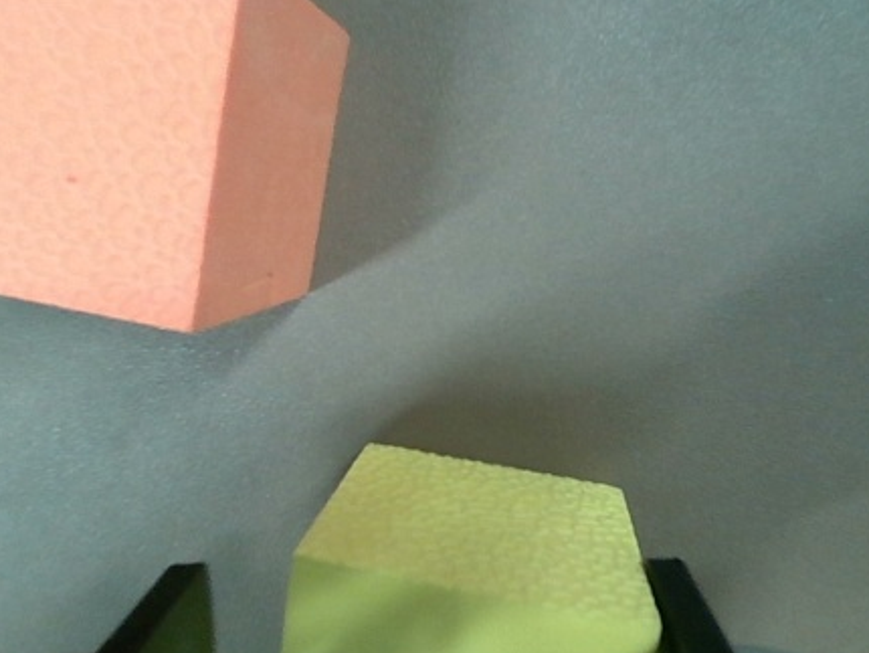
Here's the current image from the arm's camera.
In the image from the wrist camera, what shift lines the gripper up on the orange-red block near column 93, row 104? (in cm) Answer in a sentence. Translate 4.6 centimeters left and 9.2 centimeters up.
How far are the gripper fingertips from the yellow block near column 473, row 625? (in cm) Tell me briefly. 4.3 centimeters, roughly.
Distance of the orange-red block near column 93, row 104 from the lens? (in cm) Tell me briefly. 11.3 centimeters or so.
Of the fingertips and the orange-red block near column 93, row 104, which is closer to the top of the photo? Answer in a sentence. The orange-red block near column 93, row 104 is closer to the top edge than the fingertips.
